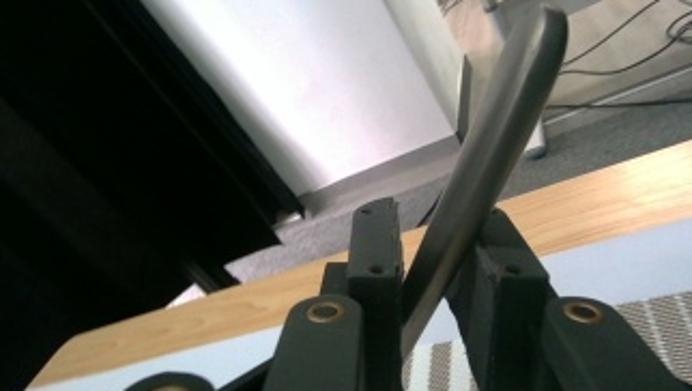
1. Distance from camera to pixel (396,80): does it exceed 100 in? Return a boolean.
false
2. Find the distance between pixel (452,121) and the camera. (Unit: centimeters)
174.5 cm
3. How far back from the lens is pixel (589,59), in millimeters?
1740 mm
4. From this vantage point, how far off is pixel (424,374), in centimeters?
23.4 cm
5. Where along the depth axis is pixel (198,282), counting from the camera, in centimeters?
162.4 cm
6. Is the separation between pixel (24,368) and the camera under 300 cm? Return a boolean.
true
